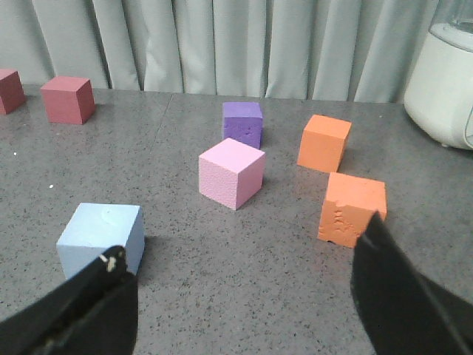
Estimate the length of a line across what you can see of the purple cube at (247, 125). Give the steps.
Real span ≈ 6.0 cm
Endpoints: (222, 125), (261, 125)
Span in pixels = 261 − 222 = 39 px
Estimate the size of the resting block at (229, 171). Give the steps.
Real span ≈ 8.2 cm
Endpoints: (217, 201), (242, 143)
Span in pixels = √((242 − 217)² + (201 − 143)²) = 63 px
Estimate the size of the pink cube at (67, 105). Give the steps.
Real span ≈ 7.9 cm
Endpoints: (67, 77), (67, 123)
Span in pixels = 123 − 77 = 46 px
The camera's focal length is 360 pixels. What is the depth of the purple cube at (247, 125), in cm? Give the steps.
Distance = focal length × real span ÷ span in pixels = 360 × 6.0 ÷ 39 = 55.4 cm
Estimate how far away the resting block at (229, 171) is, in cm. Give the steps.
Distance = focal length × real span ÷ span in pixels = 360 × 8.2 ÷ 63 = 46.9 cm
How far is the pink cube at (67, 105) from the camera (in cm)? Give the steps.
Distance = focal length × real span ÷ span in pixels = 360 × 7.9 ÷ 46 = 61.8 cm
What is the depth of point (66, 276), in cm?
34.5
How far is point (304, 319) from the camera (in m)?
0.339
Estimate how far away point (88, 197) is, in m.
0.466
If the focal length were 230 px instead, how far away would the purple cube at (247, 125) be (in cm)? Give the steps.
Distance = focal length × real span ÷ span in pixels = 230 × 6.0 ÷ 39 = 35.4 cm
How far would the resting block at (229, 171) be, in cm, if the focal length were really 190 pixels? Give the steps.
Distance = focal length × real span ÷ span in pixels = 190 × 8.2 ÷ 63 = 24.7 cm
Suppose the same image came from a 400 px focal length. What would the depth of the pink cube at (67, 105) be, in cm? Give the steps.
Distance = focal length × real span ÷ span in pixels = 400 × 7.9 ÷ 46 = 68.7 cm
